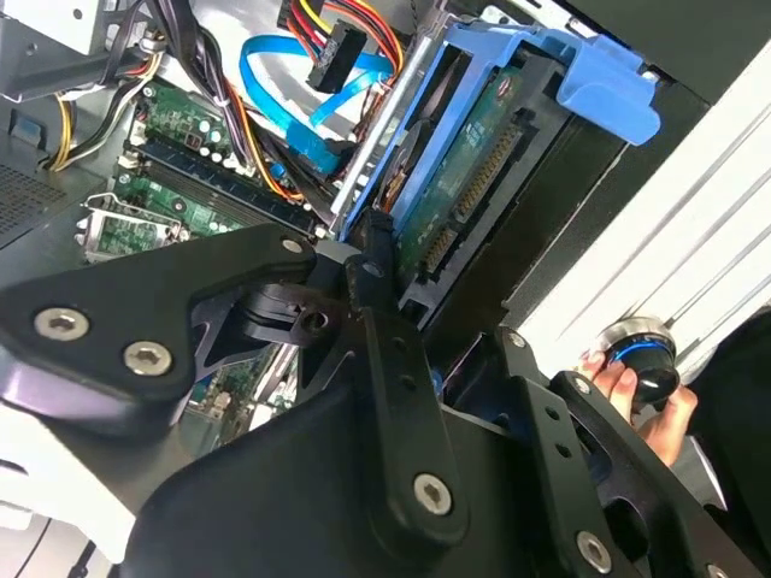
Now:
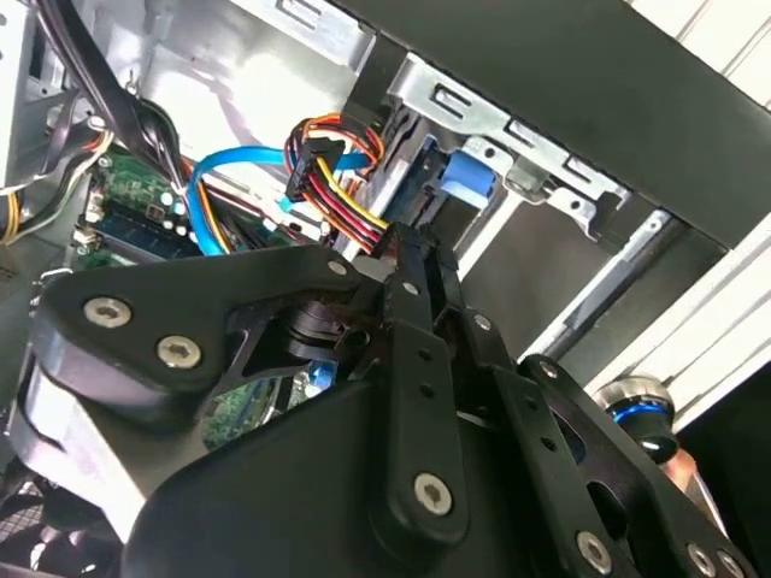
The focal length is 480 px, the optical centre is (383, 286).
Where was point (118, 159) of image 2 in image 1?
[161, 90]
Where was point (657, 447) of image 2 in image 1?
[657, 385]
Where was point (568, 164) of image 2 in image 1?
[569, 24]
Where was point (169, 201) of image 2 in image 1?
[206, 129]
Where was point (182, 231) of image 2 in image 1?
[217, 158]
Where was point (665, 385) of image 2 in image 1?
[667, 326]
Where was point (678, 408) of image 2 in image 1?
[680, 350]
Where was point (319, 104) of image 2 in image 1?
hidden
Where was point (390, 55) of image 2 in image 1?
out of view
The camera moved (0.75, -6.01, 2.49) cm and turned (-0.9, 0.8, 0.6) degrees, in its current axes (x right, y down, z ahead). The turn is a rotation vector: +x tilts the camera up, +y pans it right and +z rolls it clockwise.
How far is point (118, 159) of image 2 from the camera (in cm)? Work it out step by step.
In image 1: (161, 90)
Lens distortion: small
With the camera's turn undone = (161, 90) rotated by (0.9, -0.8, -0.6) degrees = (149, 82)
Shift in y = 82 - 159 = -77 px
Pixels from centre = 82 - 286 = -204 px
Depth = (focal length · move down - pixels from centre · move ahead) / shift = (480 · (-6.01) - (-204) · 2.49) / (-77) = (-2884.8 - (-507.96)) / (-77) = -2376.84 / (-77) = 30.9 cm
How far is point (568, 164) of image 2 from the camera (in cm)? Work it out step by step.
In image 1: (569, 24)
Lens distortion: small
With the camera's turn undone = (569, 24) rotated by (0.9, -0.8, -0.6) degrees = (560, 14)
Shift in y = 14 - 164 = -150 px
Pixels from centre = 14 - 286 = -272 px
Depth = (focal length · move down - pixels from centre · move ahead) / shift = (480 · (-6.01) - (-272) · 2.49) / (-150) = (-2884.8 - (-677.28)) / (-150) = -2207.52 / (-150) = 14.7 cm
